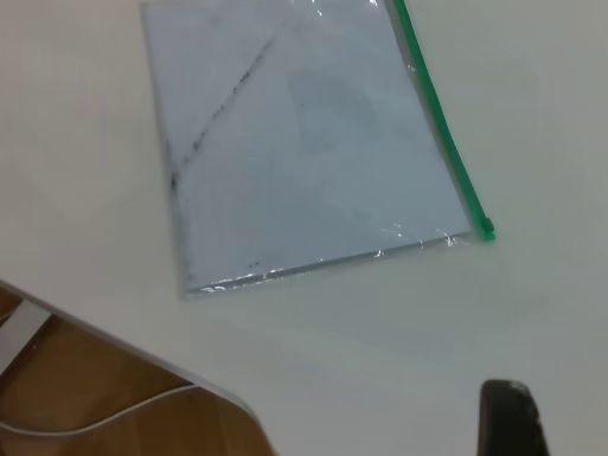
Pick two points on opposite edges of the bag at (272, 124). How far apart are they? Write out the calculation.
Real span ≈ 23.6 cm
Edges: (161, 145), (435, 94)
Span in pixels = √((435 − 161)² + (145 − 94)²) = 279 px
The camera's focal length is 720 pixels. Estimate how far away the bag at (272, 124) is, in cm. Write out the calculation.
Depth = focal length × real span ÷ span in pixels = 720 × 23.6 ÷ 279 = 60.9 cm
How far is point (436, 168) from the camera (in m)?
0.59
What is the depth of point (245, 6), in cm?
68.2
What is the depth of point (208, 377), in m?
0.49
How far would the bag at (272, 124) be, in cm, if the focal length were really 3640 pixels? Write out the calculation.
Depth = focal length × real span ÷ span in pixels = 3640 × 23.6 ÷ 279 = 307.9 cm
